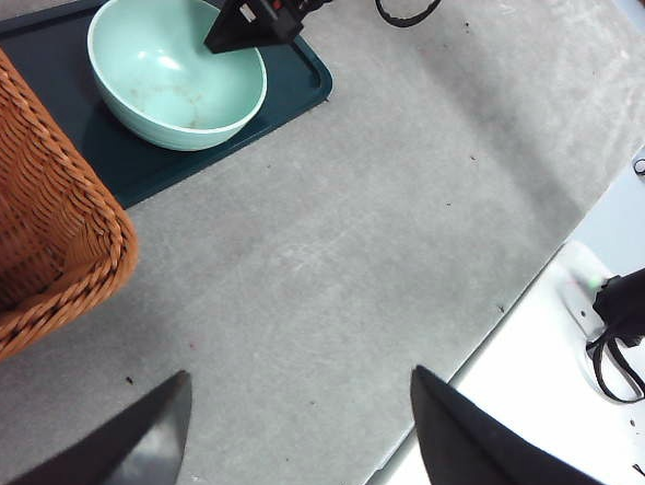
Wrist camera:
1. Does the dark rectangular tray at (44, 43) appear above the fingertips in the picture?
Yes.
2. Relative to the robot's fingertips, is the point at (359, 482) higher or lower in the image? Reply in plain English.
In the image, the point at (359, 482) appears lower than the robot's fingertips.
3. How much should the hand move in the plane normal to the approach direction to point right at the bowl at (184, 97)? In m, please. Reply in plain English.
The gripper should go 0.097m left and 0.055m up.
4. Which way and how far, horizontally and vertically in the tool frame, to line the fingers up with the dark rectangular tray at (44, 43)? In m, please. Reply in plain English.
The gripper should go 0.194m left and 0.095m up.
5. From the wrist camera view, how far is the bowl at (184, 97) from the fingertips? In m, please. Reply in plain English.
0.335m from the fingertips.
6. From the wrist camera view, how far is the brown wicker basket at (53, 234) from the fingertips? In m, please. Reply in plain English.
0.239m from the fingertips.
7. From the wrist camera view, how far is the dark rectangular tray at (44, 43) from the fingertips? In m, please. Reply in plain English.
0.369m from the fingertips.
